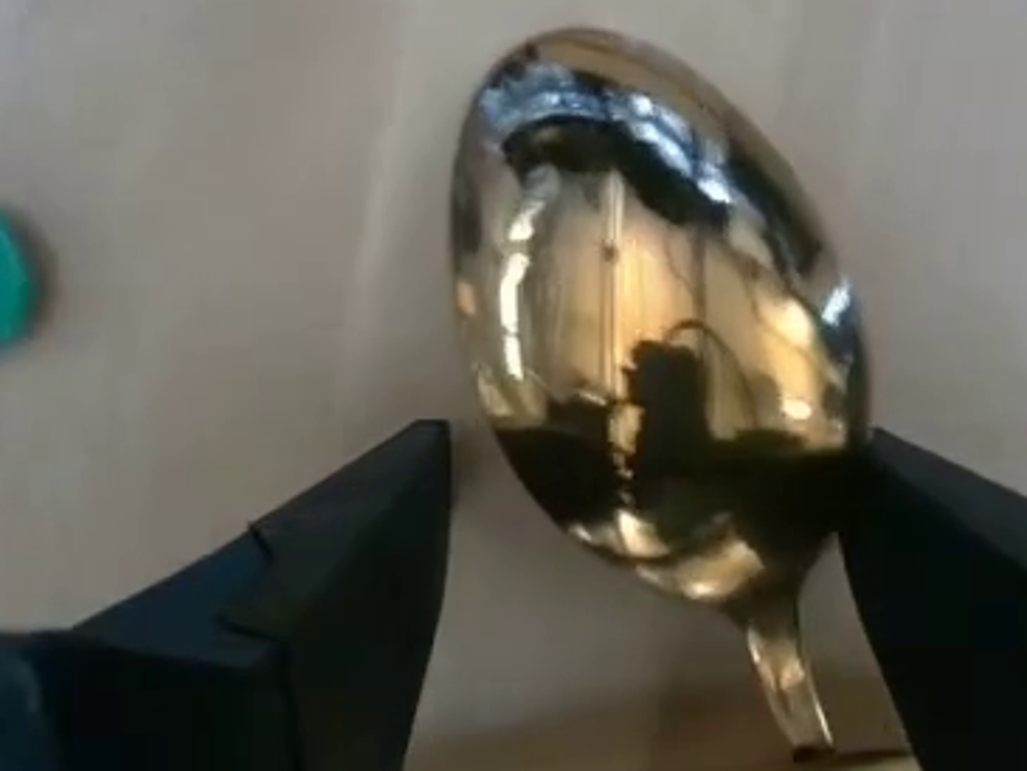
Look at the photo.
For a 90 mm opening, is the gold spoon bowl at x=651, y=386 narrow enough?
yes
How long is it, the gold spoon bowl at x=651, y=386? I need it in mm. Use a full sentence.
The maximum extent of the gold spoon bowl at x=651, y=386 is roughly 71 mm.
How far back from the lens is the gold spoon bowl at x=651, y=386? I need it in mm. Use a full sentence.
The estimated depth of the gold spoon bowl at x=651, y=386 from the camera is 94 mm.
